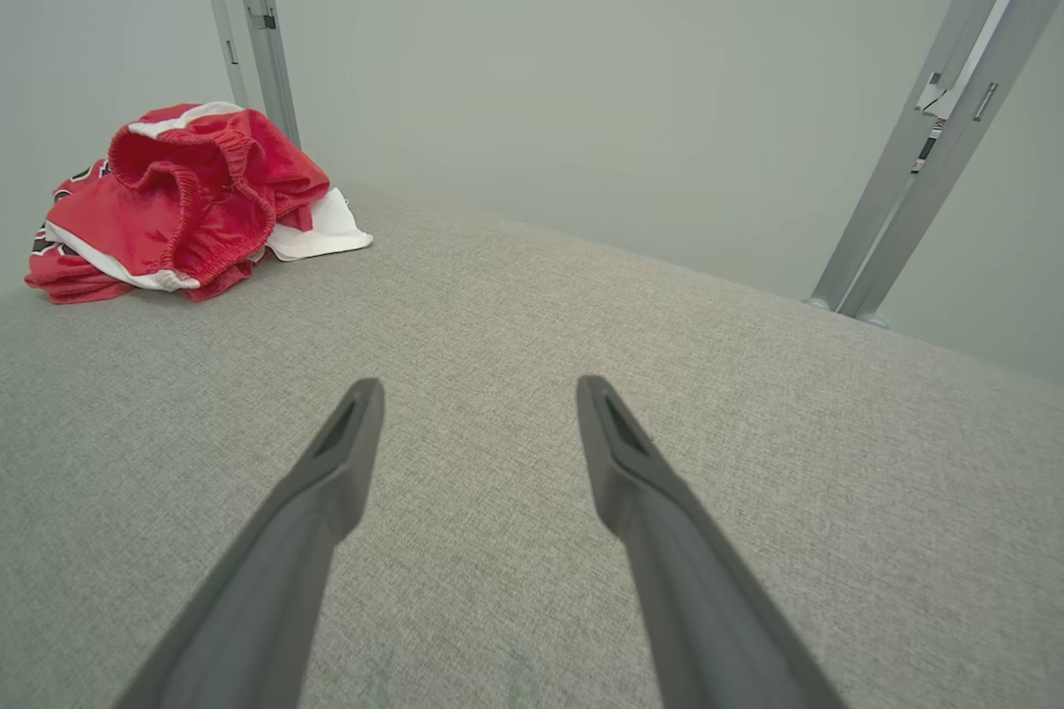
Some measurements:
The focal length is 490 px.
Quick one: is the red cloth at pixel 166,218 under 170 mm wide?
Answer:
yes
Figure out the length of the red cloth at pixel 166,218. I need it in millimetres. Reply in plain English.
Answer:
Measured end to end, the red cloth at pixel 166,218 is approximately 213 mm.
